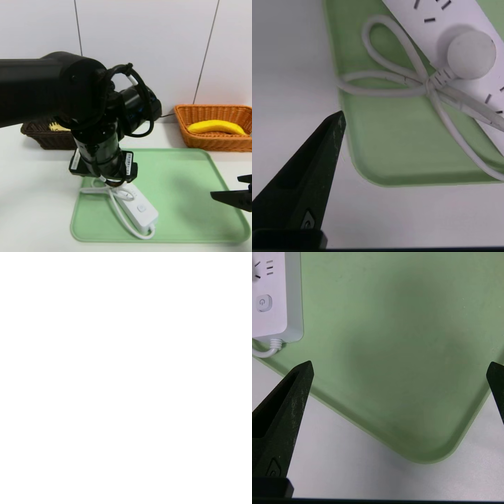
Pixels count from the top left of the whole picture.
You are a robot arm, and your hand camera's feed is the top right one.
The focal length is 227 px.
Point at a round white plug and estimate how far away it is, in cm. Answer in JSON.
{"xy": [471, 54], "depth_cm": 14.4}
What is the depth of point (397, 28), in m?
0.158
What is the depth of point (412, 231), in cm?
25.8
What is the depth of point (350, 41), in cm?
18.8
